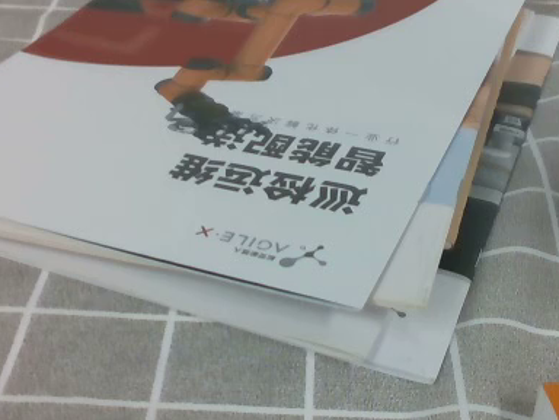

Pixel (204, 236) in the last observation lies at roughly 313 mm from the camera.
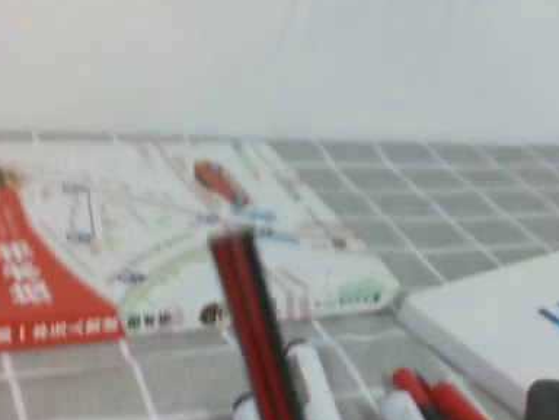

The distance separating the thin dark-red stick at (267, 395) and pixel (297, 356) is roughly 257 mm.
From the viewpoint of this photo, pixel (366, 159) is 632 mm away.
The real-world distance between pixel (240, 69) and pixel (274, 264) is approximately 212 mm.
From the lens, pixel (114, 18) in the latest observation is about 560 mm away.
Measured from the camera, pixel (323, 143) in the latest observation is 647 mm away.
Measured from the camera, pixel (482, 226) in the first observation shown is 341 mm away.
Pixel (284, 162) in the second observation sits 600 mm from the camera.
